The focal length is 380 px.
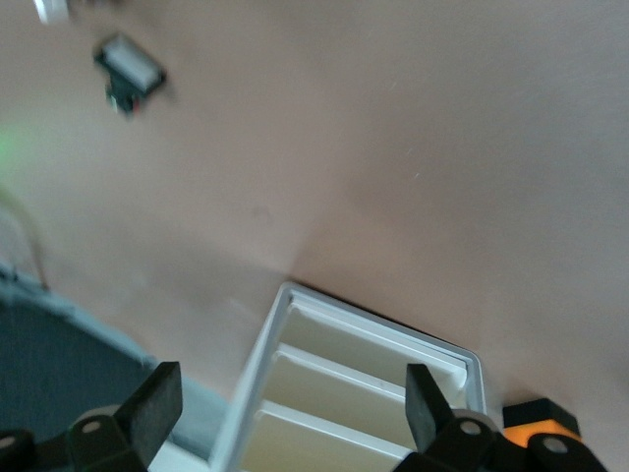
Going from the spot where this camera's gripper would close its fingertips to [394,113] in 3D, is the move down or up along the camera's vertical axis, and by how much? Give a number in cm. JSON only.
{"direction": "up", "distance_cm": 16.5}

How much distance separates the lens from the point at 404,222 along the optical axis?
0.385m

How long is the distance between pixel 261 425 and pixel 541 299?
12.77 inches

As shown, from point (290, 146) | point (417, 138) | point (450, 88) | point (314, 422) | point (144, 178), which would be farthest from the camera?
point (144, 178)

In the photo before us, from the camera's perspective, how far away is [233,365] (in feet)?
2.340

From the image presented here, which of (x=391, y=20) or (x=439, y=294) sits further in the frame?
(x=439, y=294)

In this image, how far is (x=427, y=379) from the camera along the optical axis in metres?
0.134

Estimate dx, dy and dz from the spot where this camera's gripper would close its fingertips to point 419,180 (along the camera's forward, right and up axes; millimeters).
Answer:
(183, 103, 117)

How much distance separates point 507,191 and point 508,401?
39.6 cm

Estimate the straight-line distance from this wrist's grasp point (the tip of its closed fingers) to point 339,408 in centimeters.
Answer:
30.4

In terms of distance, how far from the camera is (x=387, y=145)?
1.085ft

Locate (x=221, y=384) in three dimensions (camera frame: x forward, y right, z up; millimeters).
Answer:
(796, -201, -304)

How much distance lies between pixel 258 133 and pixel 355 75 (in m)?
0.106

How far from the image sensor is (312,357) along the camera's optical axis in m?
0.433

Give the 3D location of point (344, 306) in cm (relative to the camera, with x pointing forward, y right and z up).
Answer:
(48.7, 3.4, -8.4)

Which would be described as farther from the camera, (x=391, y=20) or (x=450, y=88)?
(x=450, y=88)

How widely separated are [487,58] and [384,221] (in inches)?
6.81

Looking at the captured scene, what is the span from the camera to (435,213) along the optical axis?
368mm

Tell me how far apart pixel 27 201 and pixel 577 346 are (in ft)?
2.413

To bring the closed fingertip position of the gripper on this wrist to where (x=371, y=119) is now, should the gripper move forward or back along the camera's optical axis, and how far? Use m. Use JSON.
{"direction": "forward", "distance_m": 0.154}

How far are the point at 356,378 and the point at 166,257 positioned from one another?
11.87 inches

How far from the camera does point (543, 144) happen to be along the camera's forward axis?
0.298 meters

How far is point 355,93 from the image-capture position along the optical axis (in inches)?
12.07

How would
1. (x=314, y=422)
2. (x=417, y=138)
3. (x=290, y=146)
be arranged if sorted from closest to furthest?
1. (x=417, y=138)
2. (x=290, y=146)
3. (x=314, y=422)

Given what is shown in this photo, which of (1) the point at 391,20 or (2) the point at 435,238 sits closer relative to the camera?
(1) the point at 391,20

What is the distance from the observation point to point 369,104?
0.310 meters

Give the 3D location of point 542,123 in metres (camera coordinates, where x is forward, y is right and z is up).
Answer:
(0.287, 0.170, 0.089)
